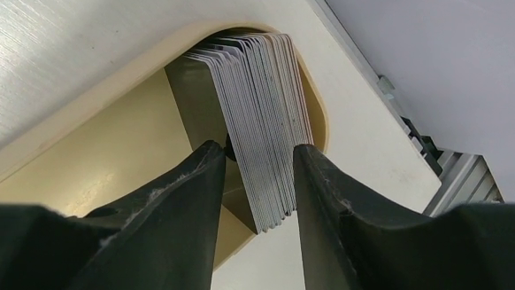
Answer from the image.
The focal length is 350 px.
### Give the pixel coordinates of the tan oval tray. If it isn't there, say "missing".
<100, 161>

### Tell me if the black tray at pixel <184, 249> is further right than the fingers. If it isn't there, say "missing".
missing

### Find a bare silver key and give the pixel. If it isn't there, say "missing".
missing

